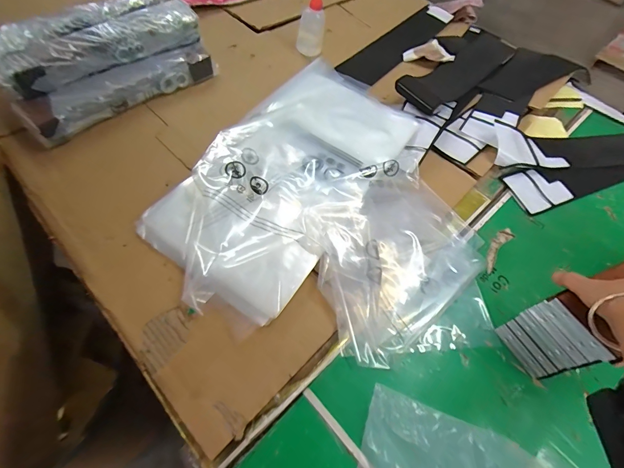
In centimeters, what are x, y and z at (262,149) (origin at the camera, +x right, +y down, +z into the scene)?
(-8.7, -14.8, 57.4)

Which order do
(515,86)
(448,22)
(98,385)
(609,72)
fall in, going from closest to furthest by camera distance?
(98,385), (515,86), (448,22), (609,72)

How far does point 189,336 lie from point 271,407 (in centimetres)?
14.2

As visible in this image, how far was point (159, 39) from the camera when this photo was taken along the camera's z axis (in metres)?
0.63

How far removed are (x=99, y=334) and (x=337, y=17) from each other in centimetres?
94.8

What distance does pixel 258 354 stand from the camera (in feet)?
1.45

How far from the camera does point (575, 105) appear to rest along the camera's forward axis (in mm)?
825

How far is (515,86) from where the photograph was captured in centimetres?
76.4

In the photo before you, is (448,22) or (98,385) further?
(448,22)

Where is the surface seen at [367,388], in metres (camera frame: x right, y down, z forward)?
(0.073, 0.206, 0.444)

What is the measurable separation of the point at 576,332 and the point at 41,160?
796 mm

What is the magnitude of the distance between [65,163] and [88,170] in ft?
0.13

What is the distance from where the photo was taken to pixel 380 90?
29.78 inches

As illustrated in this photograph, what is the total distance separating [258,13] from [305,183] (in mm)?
562

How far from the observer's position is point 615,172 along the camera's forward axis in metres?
0.71

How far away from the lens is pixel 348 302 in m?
0.49

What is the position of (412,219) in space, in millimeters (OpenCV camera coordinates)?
(176, -26, 584)

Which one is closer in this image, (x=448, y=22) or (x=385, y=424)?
(x=385, y=424)

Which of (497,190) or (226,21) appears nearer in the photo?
(497,190)

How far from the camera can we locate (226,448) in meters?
0.39

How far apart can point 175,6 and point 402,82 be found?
0.48 m

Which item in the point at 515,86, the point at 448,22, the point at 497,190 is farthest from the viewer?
the point at 448,22

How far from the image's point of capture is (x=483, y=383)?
1.559ft
